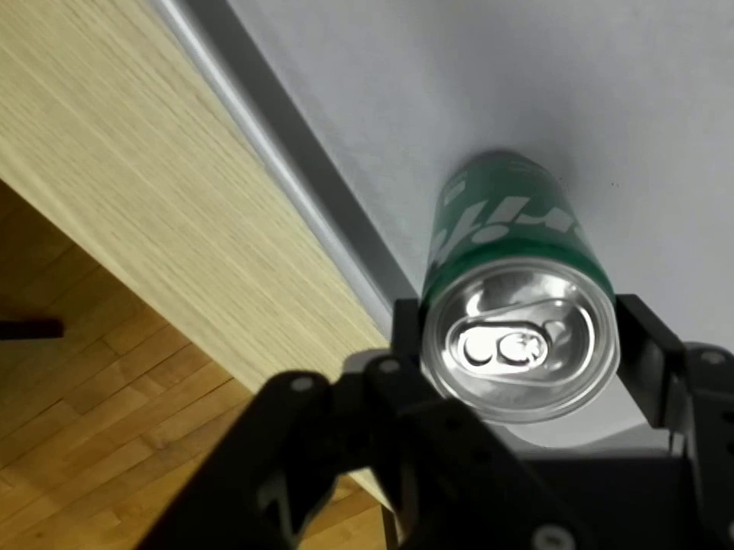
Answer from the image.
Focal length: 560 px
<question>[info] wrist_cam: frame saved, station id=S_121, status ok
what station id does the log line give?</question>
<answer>S_121</answer>
<question>what is distance of point (672, 254) to the camera
Answer in cm. Leave out the unit.</question>
<answer>24.0</answer>
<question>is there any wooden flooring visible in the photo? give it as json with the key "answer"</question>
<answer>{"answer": "yes"}</answer>
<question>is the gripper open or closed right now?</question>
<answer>partly open, around a can</answer>
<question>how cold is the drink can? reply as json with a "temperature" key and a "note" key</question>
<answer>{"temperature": null, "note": "can't tell the temperature from a photo"}</answer>
